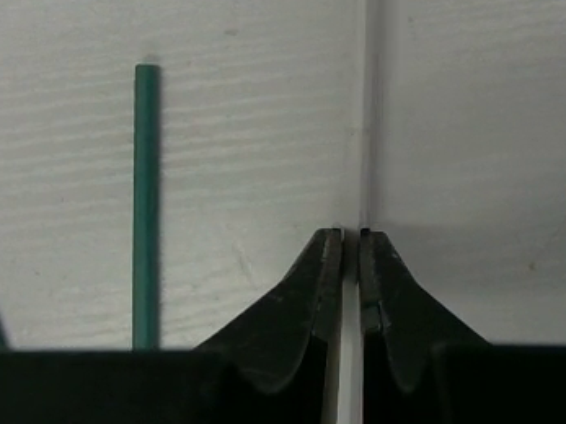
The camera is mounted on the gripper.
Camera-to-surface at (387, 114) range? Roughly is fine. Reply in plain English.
Roughly 0.15 m from the viewpoint.
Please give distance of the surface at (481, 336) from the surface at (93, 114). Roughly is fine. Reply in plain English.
That's roughly 0.11 m.
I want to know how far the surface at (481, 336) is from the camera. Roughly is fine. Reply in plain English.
Looks like 0.08 m.
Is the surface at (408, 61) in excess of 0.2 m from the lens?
Nope
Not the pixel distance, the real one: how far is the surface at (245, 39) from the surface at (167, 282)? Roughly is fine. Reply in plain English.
Just about 0.06 m.
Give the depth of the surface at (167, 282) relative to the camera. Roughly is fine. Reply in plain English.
Roughly 0.17 m from the viewpoint.
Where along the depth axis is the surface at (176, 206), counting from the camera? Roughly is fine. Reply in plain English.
0.16 m from the camera.
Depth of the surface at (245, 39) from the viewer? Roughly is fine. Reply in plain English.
It's 0.15 m away.
